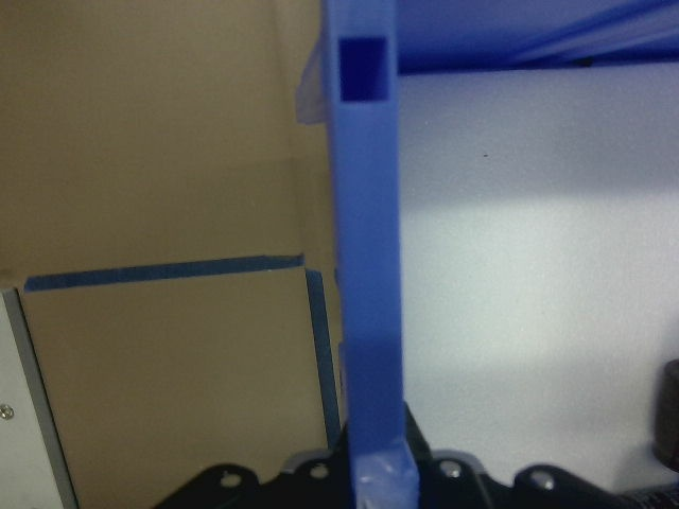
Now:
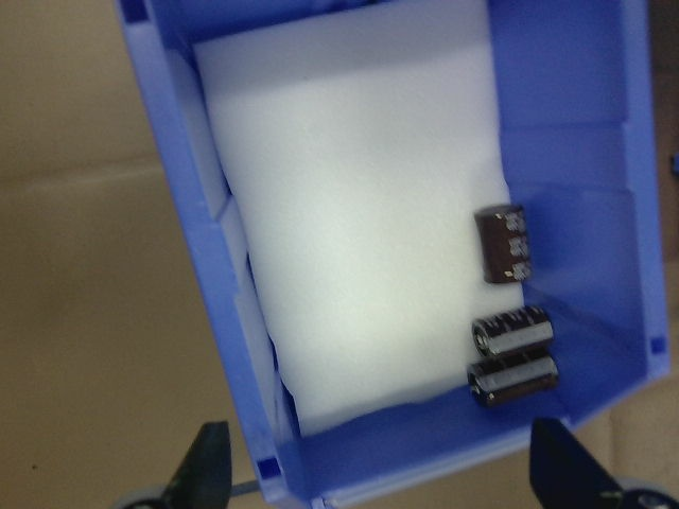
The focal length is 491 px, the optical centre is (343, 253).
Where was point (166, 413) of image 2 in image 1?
[128, 141]
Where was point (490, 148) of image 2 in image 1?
out of view
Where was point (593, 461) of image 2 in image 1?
on the gripper
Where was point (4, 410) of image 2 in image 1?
out of view
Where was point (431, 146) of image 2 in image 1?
out of view
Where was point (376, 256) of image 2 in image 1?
out of view
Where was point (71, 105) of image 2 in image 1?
out of view
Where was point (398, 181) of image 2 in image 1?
out of view
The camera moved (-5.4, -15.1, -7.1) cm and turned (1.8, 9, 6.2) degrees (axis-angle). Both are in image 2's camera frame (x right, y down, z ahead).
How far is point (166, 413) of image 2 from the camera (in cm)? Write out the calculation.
Match in image 1: (128, 141)
Lens distortion: small
With the camera's turn undone = (128, 141) rotated by (-1.8, -9, -6.2) degrees = (19, 178)
Parallax in y = 178 - 413 = -235 px
Pixels from centre = 178 - 253 = -75 px
Depth = (focal length * move down - pixels from centre * move ahead) / parallax = (491 * (-15.1) - (-75) * (-7.1)) / (-235) = (-7414.1 - 532.5) / (-235) = -7946.6 / (-235) = 33.8 cm
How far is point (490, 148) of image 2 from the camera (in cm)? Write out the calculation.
Match in image 1: out of view, so can't triangulate
Depth ~ 31.1 cm
